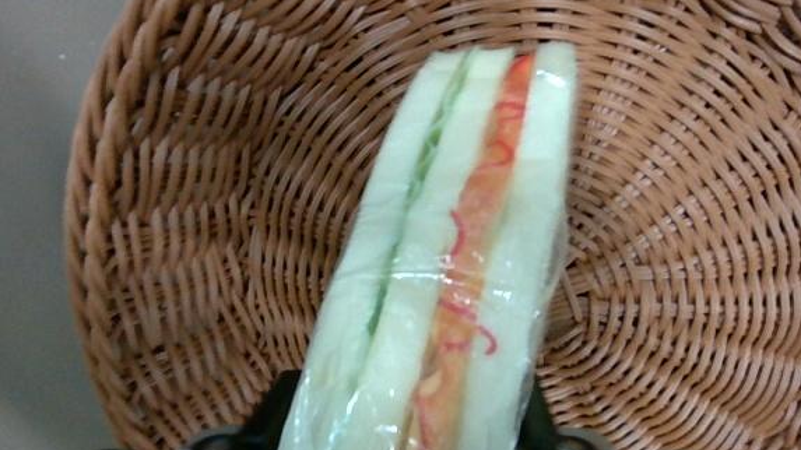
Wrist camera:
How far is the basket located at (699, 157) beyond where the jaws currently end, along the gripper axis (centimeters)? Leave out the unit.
2.6
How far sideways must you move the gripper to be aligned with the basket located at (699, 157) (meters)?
0.094 right
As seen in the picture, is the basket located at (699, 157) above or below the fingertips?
above
